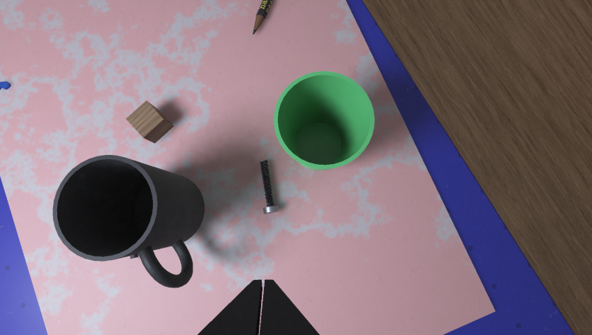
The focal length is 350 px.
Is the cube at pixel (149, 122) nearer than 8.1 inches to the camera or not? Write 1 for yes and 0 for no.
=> 0
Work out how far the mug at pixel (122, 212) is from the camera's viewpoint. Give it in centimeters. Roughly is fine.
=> Approximately 32 centimeters
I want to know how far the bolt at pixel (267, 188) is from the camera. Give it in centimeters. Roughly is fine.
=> Approximately 34 centimeters
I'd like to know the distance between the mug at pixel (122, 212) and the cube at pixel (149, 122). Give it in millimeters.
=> Approximately 88 millimeters
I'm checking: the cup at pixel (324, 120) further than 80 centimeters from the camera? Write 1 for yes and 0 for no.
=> 0
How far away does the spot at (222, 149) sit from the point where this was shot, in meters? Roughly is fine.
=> Approximately 0.36 meters
